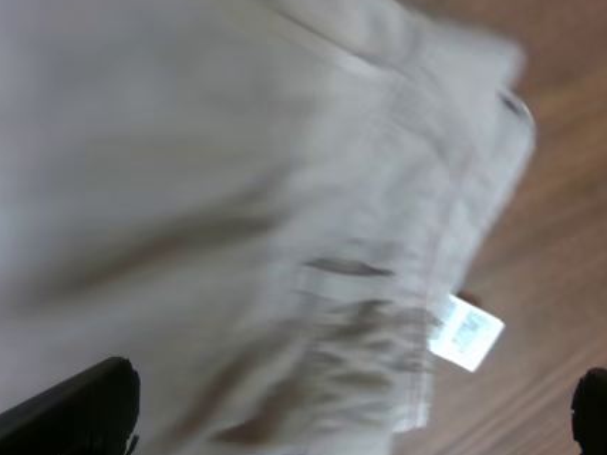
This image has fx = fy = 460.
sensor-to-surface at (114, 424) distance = 92 millimeters
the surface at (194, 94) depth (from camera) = 223 millimeters
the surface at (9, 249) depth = 235 millimeters
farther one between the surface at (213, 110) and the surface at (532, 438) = the surface at (532, 438)
